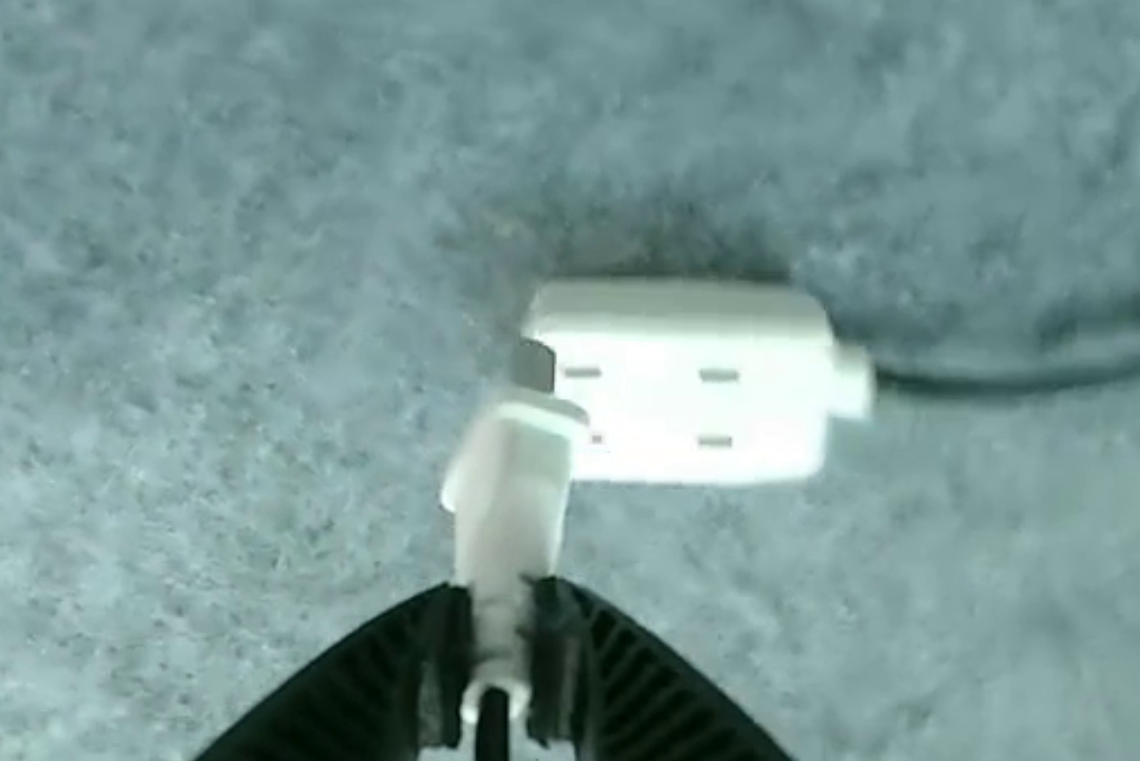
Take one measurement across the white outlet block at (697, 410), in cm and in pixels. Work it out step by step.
Physical span ≈ 3.4 cm
Endpoints: (695, 483), (701, 281)
Span in pixels = √((701 - 695)² + (483 - 281)²) = 202 px
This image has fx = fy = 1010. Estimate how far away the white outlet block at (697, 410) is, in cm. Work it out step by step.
Distance from the camera = focal length × physical span / span in pixels = 1010 × 3.4 / 202 = 17.0 cm
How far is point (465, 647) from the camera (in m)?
0.115
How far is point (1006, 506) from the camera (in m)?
0.189
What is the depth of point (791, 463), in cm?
17.2
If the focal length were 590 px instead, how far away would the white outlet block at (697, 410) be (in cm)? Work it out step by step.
Distance from the camera = focal length × physical span / span in pixels = 590 × 3.4 / 202 = 9.9 cm
